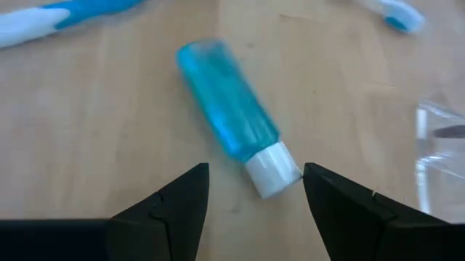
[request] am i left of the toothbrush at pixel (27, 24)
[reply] No
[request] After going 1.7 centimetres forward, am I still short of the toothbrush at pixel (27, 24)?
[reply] Yes
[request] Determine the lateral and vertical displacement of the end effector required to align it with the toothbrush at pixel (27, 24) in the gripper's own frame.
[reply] 11.9 centimetres to the left and 6.6 centimetres up.
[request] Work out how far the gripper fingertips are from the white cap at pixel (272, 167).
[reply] About 0.8 centimetres.
